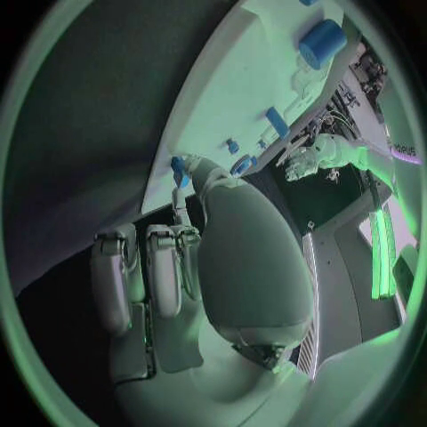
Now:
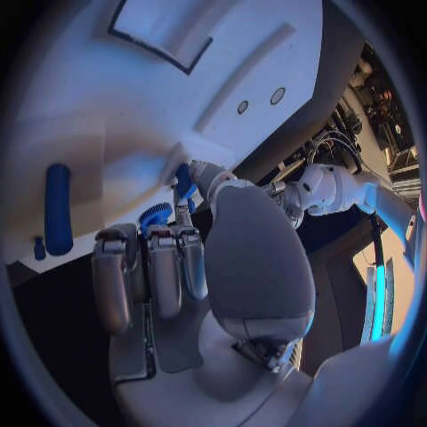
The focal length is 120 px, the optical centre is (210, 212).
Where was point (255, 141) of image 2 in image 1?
[292, 121]
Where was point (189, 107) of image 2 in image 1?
[288, 104]
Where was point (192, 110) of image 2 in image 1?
[287, 106]
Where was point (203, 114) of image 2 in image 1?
[288, 107]
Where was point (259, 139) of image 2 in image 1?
[294, 119]
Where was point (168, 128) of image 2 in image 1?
[280, 110]
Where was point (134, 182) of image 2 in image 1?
[258, 132]
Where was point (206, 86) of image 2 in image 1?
[294, 98]
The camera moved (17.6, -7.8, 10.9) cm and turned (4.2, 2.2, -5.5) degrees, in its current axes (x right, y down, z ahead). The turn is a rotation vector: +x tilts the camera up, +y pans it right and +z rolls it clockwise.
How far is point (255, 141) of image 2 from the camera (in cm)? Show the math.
Match in image 1: (292, 121)
Lens distortion: too large to triangulate
Depth ≈ 17.8 cm
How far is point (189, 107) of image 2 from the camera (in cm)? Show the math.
Match in image 1: (288, 104)
Lens distortion: too large to triangulate
Depth ≈ 7.6 cm
